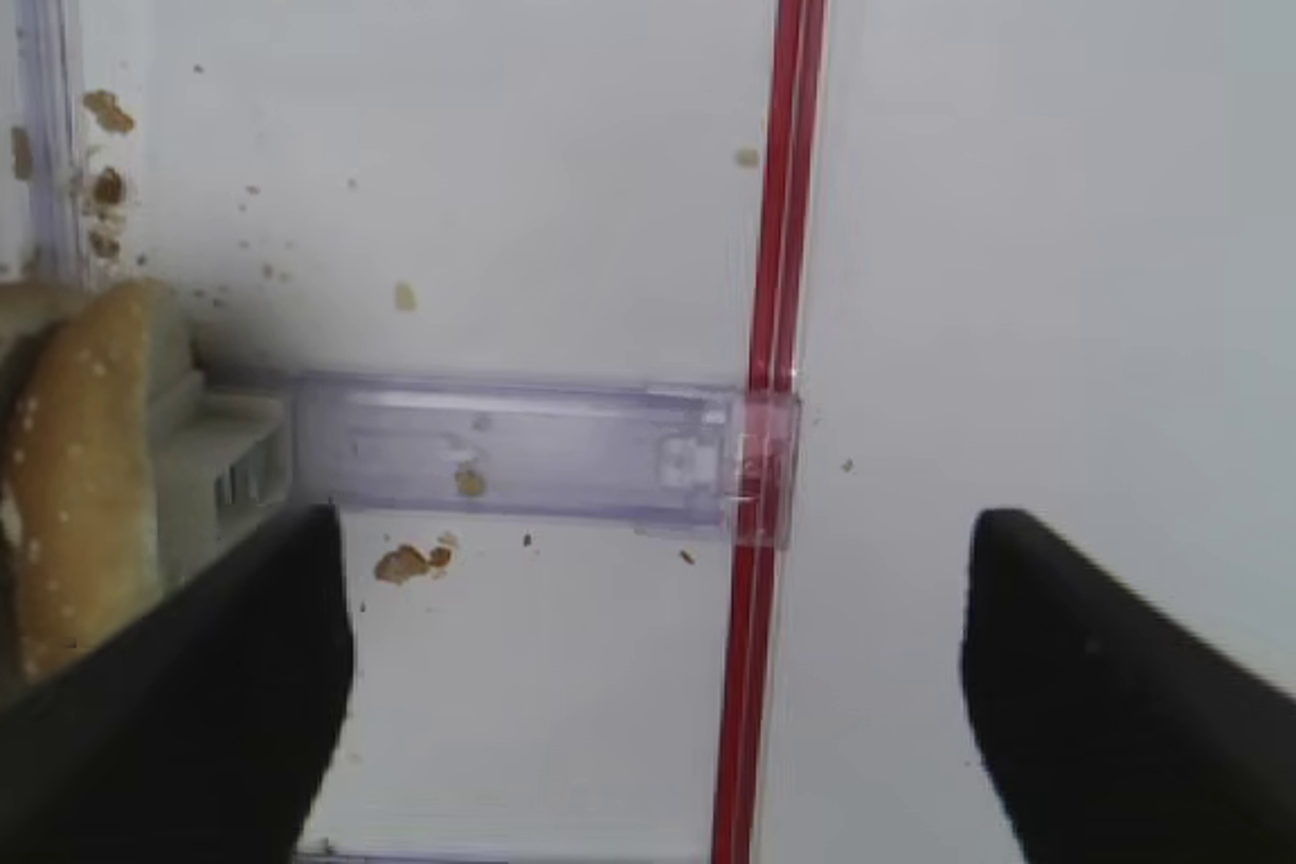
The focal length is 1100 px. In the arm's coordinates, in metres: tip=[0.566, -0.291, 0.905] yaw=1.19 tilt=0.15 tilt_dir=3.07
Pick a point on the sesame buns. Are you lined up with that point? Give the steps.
Sesame buns: at (46, 460)
Going straight down, the gripper lands at: (680, 293)
Offset right in the image ≈ -0.102 m
Offset up in the image ≈ -0.011 m
Image right, in the arm's axes = (cos(yaw), sin(yaw)) = (cos(1.19), sin(1.19)) = (0.372, 0.928)
Image up, in the arm's axes = (-sin(yaw), cos(yaw)) = (-0.928, 0.372)
Move = offset right × image right + offset up × image up = -0.102 × (0.372, 0.928) + (-0.011) × (-0.928, 0.372) = (-0.028, -0.099) m
Target = tip + move = (0.566, -0.291) + (-0.028, -0.099) = (0.538, -0.390) m
Length of the move = √((-0.028)² + (-0.099)²) = 0.103 m
Lined up (within 0.02 m)? 0.103 ≥ 0.02, so no
